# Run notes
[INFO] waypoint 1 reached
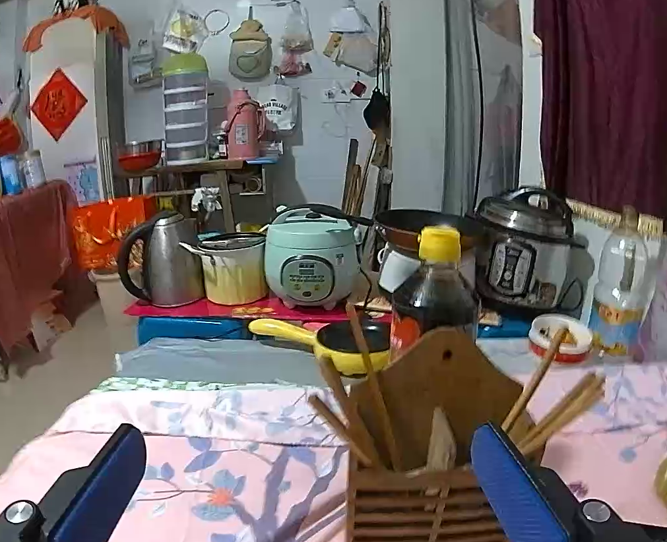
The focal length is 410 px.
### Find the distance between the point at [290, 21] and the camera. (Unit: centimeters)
203.4cm

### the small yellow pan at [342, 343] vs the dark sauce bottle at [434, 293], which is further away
The small yellow pan

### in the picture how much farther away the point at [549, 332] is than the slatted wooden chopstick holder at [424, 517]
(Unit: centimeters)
39.7cm

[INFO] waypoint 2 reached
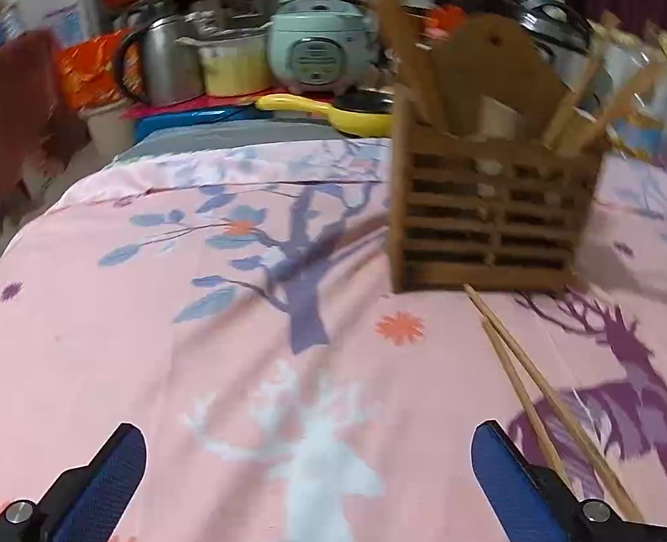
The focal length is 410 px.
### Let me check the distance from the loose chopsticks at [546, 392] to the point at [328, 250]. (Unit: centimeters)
19.2cm

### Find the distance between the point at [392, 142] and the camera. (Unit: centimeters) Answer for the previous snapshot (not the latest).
213.6cm

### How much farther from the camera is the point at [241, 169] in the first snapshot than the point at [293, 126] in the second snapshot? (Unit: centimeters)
133.9cm

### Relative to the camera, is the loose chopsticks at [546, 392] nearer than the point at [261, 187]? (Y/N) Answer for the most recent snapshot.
Y

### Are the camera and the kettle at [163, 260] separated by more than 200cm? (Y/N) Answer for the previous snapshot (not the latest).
N

